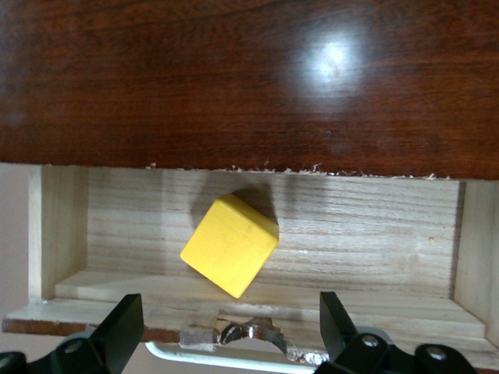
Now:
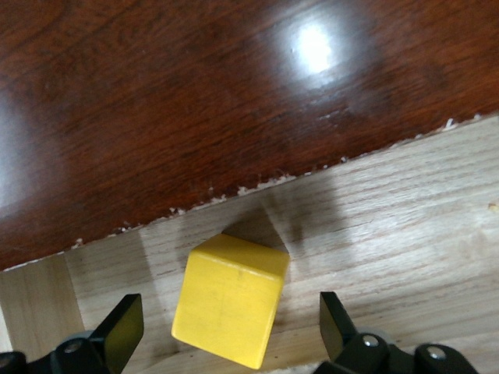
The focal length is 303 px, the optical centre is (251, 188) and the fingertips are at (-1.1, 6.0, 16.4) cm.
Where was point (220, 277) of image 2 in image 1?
[233, 225]
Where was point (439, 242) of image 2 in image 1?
[387, 252]
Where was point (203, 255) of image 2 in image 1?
[225, 205]
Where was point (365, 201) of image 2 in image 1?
[348, 206]
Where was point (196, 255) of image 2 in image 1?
[220, 204]
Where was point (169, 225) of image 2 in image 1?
[190, 173]
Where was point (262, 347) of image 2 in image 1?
[246, 283]
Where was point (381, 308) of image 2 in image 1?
[331, 286]
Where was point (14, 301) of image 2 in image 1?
[50, 191]
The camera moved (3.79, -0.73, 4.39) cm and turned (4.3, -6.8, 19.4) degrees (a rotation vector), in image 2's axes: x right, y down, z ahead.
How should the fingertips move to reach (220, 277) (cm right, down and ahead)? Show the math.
In image 1: (233, 225)
Lens distortion: small
With the camera's turn undone = (233, 225) rotated by (-4.3, 6.8, -19.4) degrees = (286, 246)
Shift in x = 286 - 220 = 66 px
Pixels from centre = 286 - 251 = 35 px
Depth = (focal length * move right - pixels from centre * move ahead) / shift = (303 * 3.79 - 35 * 4.39) / 66 = (1148.37 - 153.65) / 66 = 994.72 / 66 = 15.1 cm
Right of the camera = (x - centre x) * depth / focal length = (220 - 251) * 15.1 / 303 = -1.5 cm
Down from the camera = (y - centre y) * depth / focal length = (277 - 188) * 15.1 / 303 = 4.4 cm
From the fingertips = (right, down, depth) - fingertips = (-1.5, 4.4, 15.1) - (-1.1, 6.0, 16.4) = (-0.4, -1.6, -1.3) cm
Would the fingertips close on that exact spot? maybe
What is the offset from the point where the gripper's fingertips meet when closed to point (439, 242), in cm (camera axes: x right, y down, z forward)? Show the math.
In image 1: (387, 252)
Lens distortion: small
With the camera's turn undone = (387, 252) rotated by (-4.3, 6.8, -19.4) degrees = (454, 221)
Shift in y = 221 - 242 = -21 px
Pixels from centre = 221 - 188 = 33 px
Depth = (focal length * move down - pixels from centre * move ahead) / shift = (303 * (-0.73) - 33 * 4.39) / (-21) = (-221.19 - 144.87) / (-21) = -366.06 / (-21) = 17.4 cm
Right of the camera = (x - centre x) * depth / focal length = (439 - 251) * 17.4 / 303 = 10.8 cm
Down from the camera = (y - centre y) * depth / focal length = (242 - 188) * 17.4 / 303 = 3.1 cm
From the fingertips = (right, down, depth) - fingertips = (10.8, 3.1, 17.4) - (-1.1, 6.0, 16.4) = (11.9, -2.9, 1.0) cm
Would the fingertips close on that exact spot? no
